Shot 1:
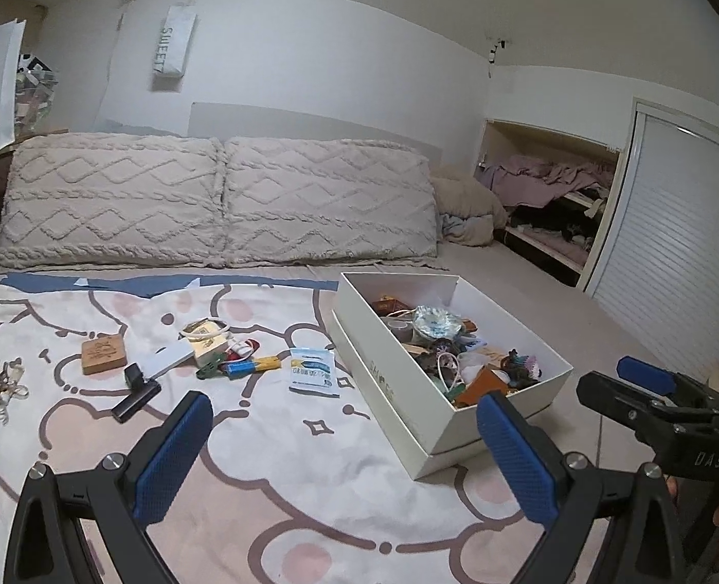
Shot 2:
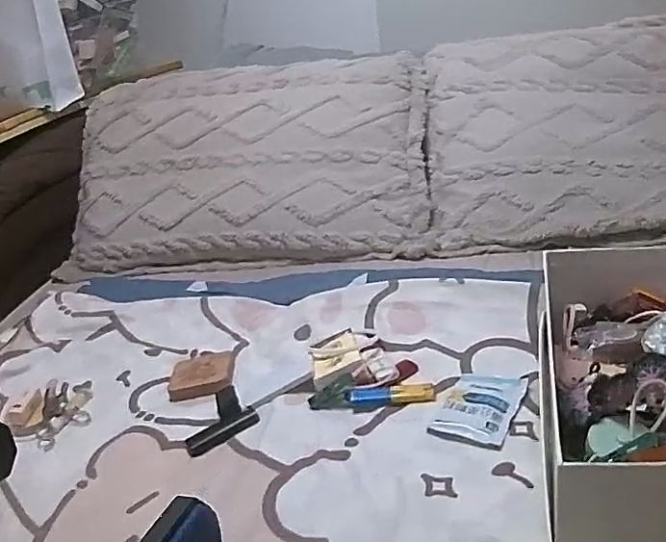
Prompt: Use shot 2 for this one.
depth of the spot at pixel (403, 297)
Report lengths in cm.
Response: ~67.9 centimeters.

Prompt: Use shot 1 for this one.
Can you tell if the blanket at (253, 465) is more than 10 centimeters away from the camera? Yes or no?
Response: Yes.

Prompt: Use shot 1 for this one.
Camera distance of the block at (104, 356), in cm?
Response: ~33.7 centimeters.

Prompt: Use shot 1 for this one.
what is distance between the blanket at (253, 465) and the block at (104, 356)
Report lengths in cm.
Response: ~27.6 centimeters.

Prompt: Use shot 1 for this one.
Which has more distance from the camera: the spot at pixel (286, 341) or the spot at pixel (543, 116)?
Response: The spot at pixel (543, 116).

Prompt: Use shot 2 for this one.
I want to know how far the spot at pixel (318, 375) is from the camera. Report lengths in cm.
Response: ~58.5 centimeters.

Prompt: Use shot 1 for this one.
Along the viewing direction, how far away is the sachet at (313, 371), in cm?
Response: ~43.2 centimeters.

